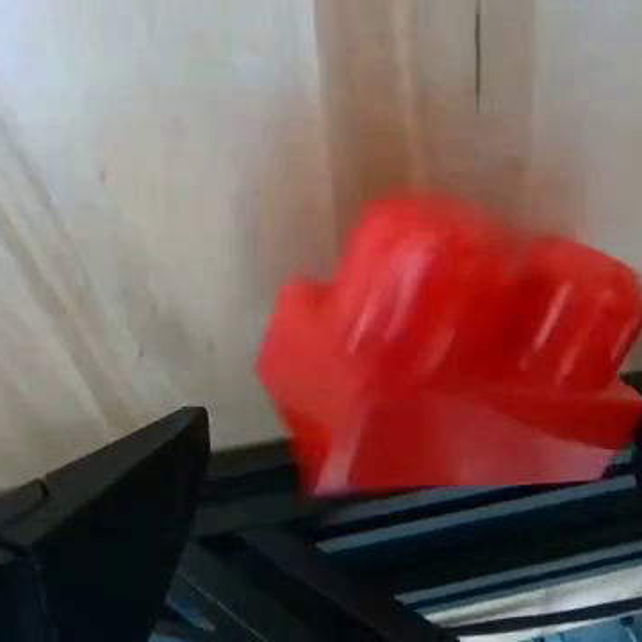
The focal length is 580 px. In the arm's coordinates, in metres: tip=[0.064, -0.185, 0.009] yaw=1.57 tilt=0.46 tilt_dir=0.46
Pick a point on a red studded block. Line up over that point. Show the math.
Red studded block: pixel (453, 345)
Spot straight below the gripper: (418, 427)
Offset right in the image ≈ 0.002 m
Offset up in the image ≈ 0.028 m
Image right, in the arm's axes = (cos(yaw), sin(yaw)) = (cos(1.57), sin(1.57)) = (0.001, 1.000)
Image up, in the arm's axes = (-sin(yaw), cos(yaw)) = (-1.000, 0.001)
Move = offset right · image right + offset up · image up = 0.002 · (0.001, 1.000) + 0.028 · (-1.000, 0.001) = (-0.028, 0.002) m
Target = tip + move = (0.064, -0.185) + (-0.028, 0.002) = (0.036, -0.183) m
Length of the move = √((-0.028)² + 0.002²) = 0.028 m
Lined up to begin with (within 0.02 m)? 0.028 ≥ 0.02, so no
